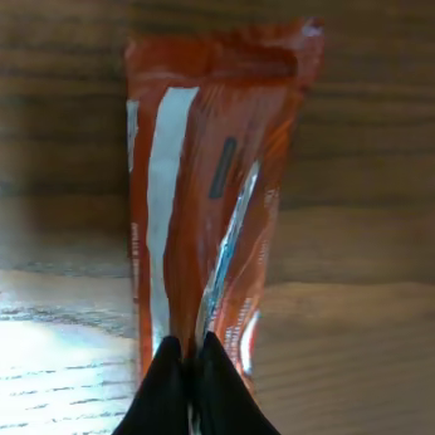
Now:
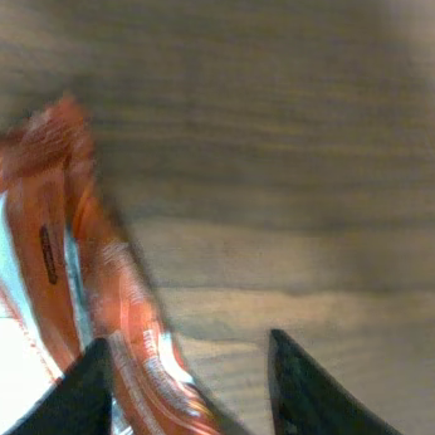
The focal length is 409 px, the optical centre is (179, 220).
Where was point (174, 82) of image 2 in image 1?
[87, 19]
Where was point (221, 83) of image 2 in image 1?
[152, 21]
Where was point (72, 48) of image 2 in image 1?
out of view
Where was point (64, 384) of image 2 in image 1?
on the gripper
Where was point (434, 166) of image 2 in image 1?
out of view
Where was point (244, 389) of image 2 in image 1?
hidden
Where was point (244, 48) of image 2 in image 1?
out of view
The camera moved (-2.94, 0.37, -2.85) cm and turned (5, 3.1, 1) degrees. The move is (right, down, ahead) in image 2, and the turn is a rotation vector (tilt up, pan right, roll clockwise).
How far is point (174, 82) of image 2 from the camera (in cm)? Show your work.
Match in image 1: (87, 19)
Lens distortion: small
With the camera's turn undone = (87, 19) rotated by (-5, -3.1, -1) degrees = (64, 61)
Shift in x = 64 - 174 = -110 px
Pixels from centre = 64 - 179 = -115 px
Depth = (focal length * move right - pixels from centre * move ahead) / shift = (409 * (-2.94) - (-115) * (-2.85)) / (-110) = (-1202.46 - 327.75) / (-110) = -1530.21 / (-110) = 13.9 cm
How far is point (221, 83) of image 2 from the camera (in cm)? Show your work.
Match in image 1: (152, 21)
Lens distortion: small
With the camera's turn undone = (152, 21) rotated by (-5, -3.1, -1) degrees = (128, 63)
Shift in x = 128 - 221 = -93 px
Pixels from centre = 128 - 179 = -51 px
Depth = (focal length * move right - pixels from centre * move ahead) / shift = (409 * (-2.94) - (-51) * (-2.85)) / (-93) = (-1202.46 - 145.35) / (-93) = -1347.81 / (-93) = 14.5 cm
